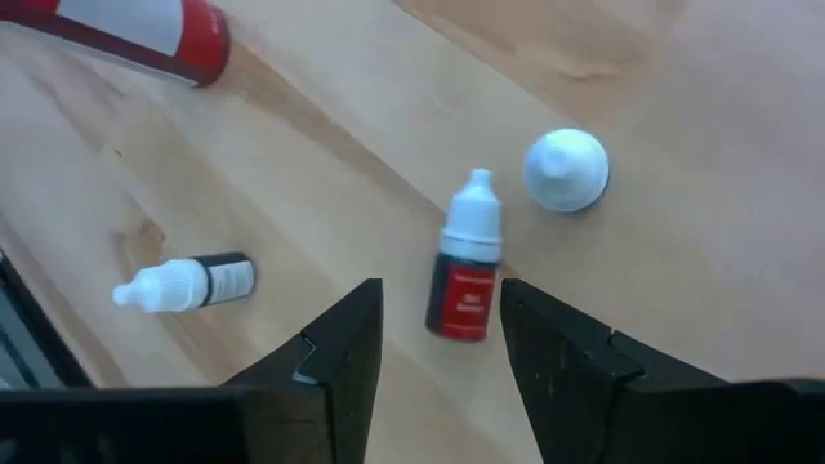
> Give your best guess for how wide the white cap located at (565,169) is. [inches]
I'd estimate 0.8 in.
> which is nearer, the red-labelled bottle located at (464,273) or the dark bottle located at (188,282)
The red-labelled bottle, by the look of it.
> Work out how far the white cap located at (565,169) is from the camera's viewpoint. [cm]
Approximately 9.9 cm.
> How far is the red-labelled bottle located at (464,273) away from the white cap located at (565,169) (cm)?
Roughly 3.8 cm in a straight line.
